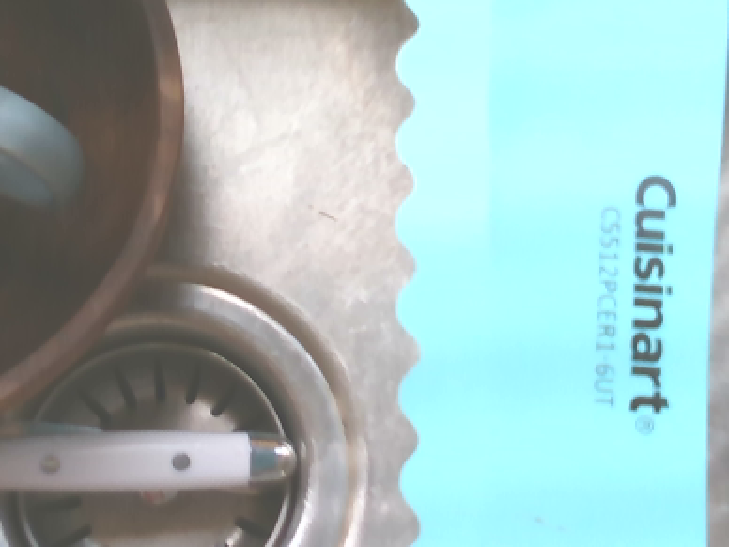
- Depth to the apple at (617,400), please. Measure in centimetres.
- I can't find the apple in this picture.
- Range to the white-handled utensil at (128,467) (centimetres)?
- Looking through the camera, the white-handled utensil at (128,467) is about 30.3 cm away.
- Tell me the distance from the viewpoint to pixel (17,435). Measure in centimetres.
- The depth of pixel (17,435) is 30.5 cm.
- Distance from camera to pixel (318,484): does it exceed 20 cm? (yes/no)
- yes
